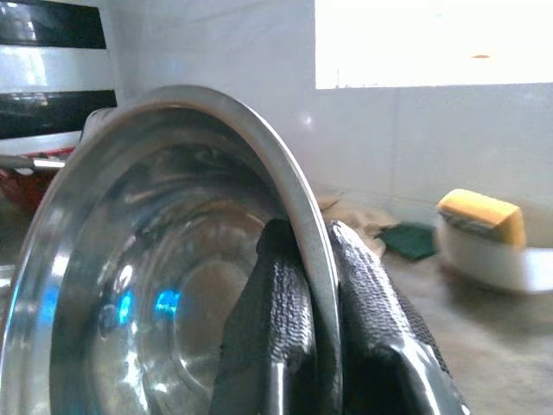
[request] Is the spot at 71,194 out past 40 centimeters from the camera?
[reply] Nope.
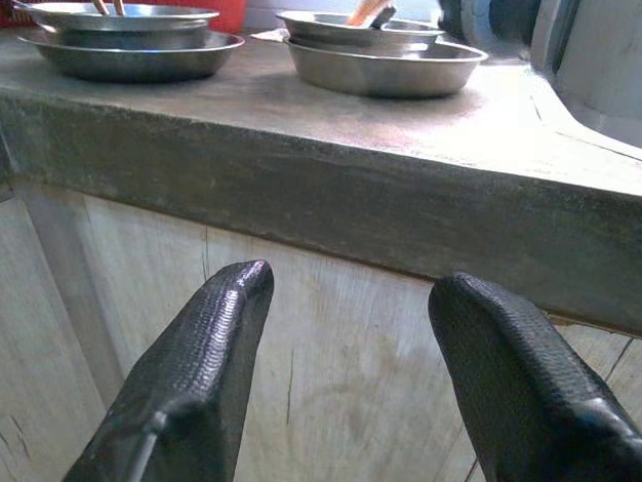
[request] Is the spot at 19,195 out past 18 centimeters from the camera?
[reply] Yep.
